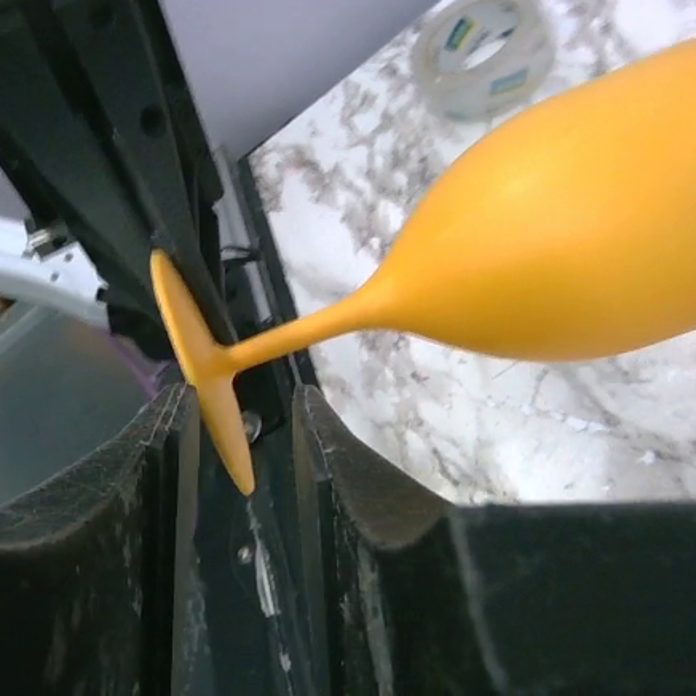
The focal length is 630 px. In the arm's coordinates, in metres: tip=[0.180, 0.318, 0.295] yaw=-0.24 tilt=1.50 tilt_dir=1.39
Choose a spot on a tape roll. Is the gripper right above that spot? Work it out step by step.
Tape roll: at (466, 88)
Where the gripper would land: (567, 594)
Gap right in the image ≈ 0.033 m (as if seen from straight overhead; perspective puts the point's pixel left of the landing spot)
Gap up in the image ≈ 0.373 m
Image right, in the arm's axes = (cos(yaw), sin(yaw)) = (cos(-0.24), sin(-0.24)) = (0.971, -0.238)
Image up, in the arm's axes = (-sin(yaw), cos(yaw)) = (0.238, 0.971)
Move = gap right × image right + gap up × image up = 0.033 × (0.971, -0.238) + 0.373 × (0.238, 0.971) = (0.121, 0.354) m
Target = tip + move = (0.180, 0.318) + (0.121, 0.354) = (0.301, 0.672) m
Length of the move = √(0.121² + 0.354²) = 0.374 m
Lined up (within 0.02 m)? 0.374 ≥ 0.02, so no
